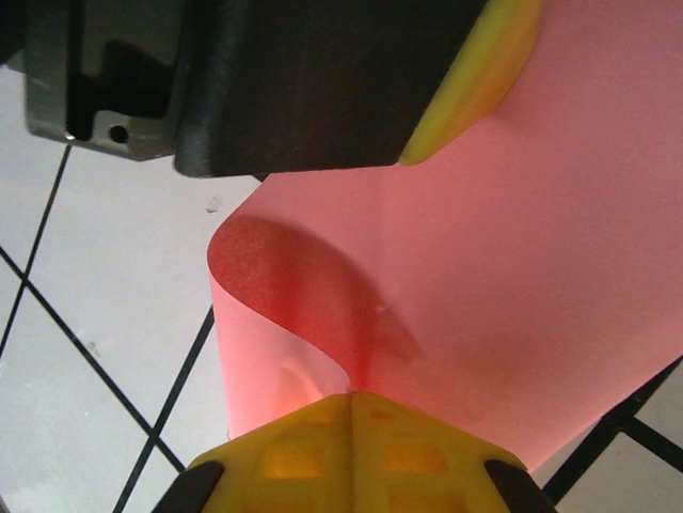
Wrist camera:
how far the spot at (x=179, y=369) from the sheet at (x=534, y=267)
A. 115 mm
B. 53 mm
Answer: A.
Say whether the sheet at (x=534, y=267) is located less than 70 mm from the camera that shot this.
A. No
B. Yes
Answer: A.
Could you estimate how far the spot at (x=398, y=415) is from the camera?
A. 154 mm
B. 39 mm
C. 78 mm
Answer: C.
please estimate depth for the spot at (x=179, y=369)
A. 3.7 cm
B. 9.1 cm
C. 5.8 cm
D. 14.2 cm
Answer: D.
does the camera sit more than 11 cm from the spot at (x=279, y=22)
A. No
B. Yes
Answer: A.
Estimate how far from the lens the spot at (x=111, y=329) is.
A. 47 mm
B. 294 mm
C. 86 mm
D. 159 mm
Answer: D.
